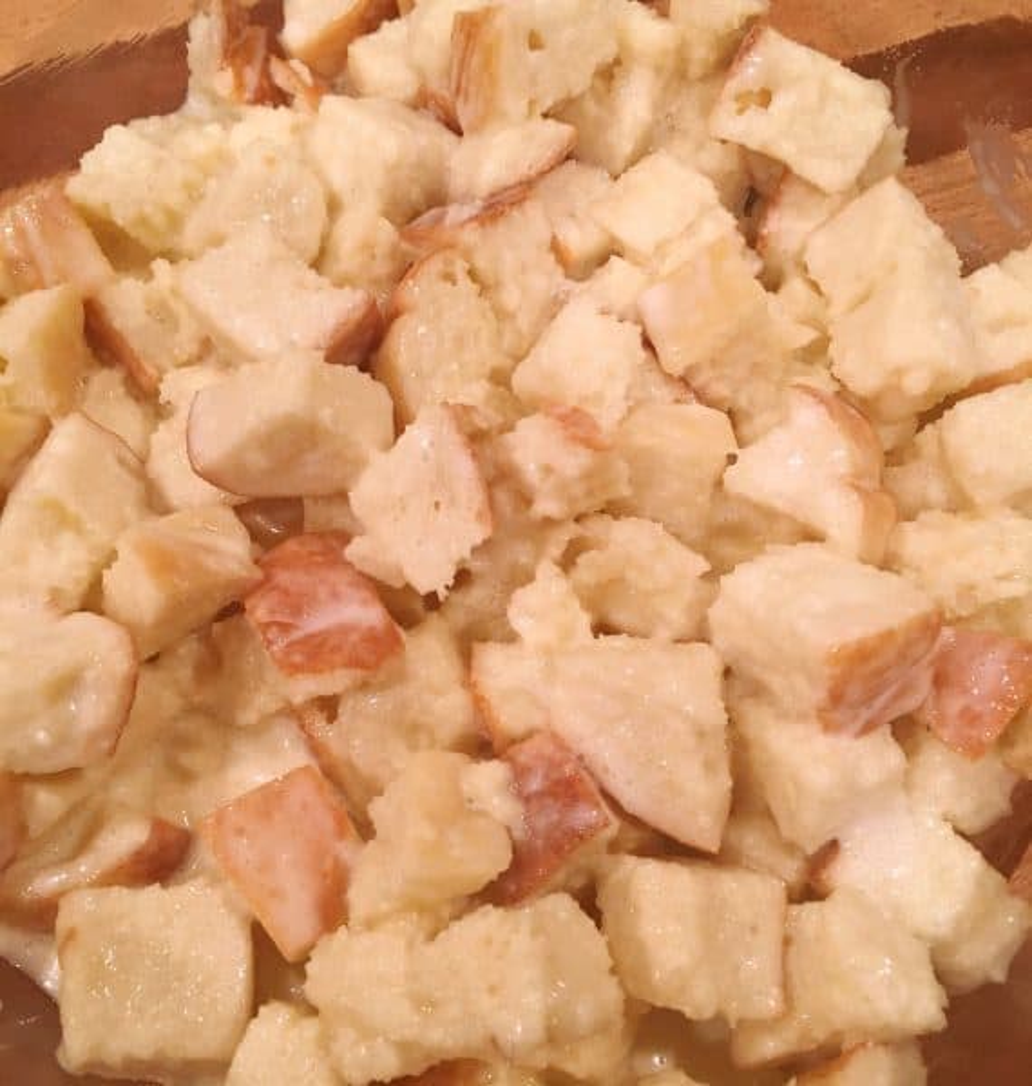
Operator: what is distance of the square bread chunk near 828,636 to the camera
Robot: roughly 10.9 in
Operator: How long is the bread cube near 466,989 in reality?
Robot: roughly 1.6 in
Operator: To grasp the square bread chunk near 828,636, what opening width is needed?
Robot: roughly 0.9 in
